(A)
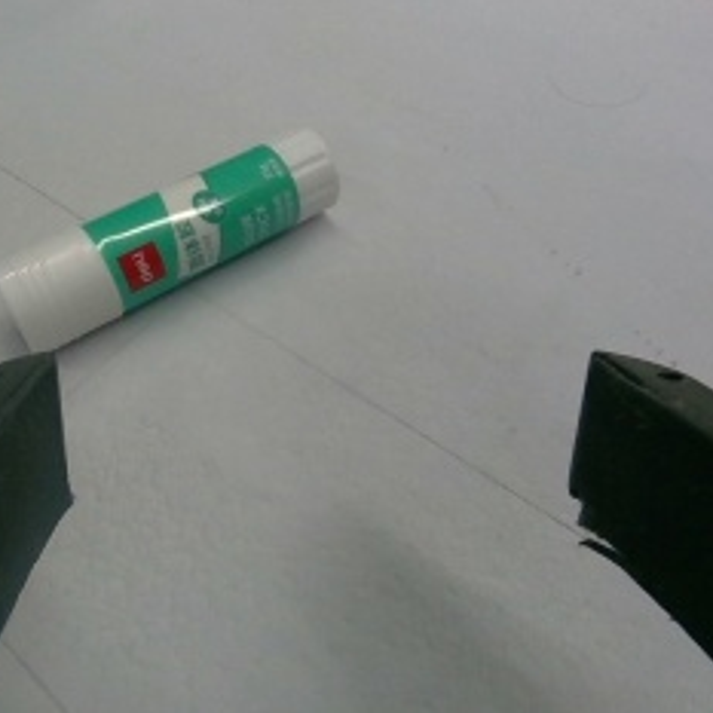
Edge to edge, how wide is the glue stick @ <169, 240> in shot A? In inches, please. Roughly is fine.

1

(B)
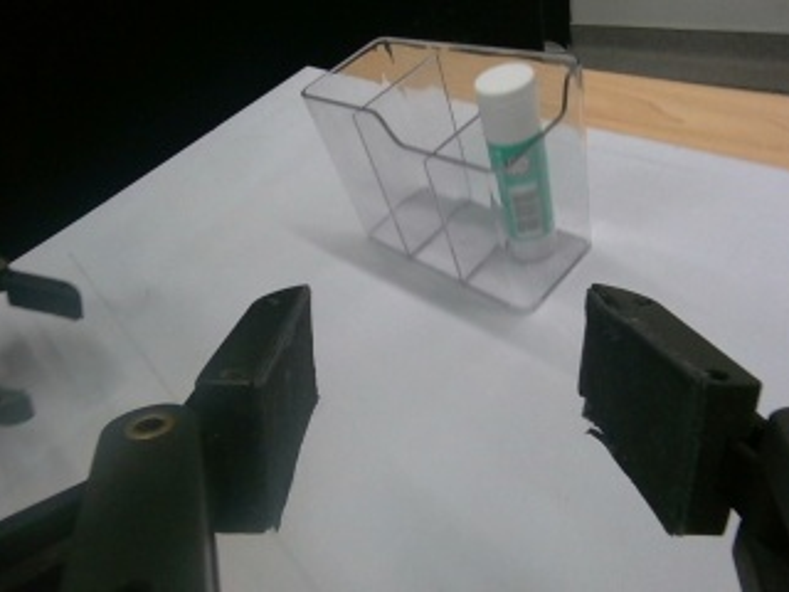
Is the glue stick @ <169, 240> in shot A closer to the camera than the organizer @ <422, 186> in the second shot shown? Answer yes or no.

Yes

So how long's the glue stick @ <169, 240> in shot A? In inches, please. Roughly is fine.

4

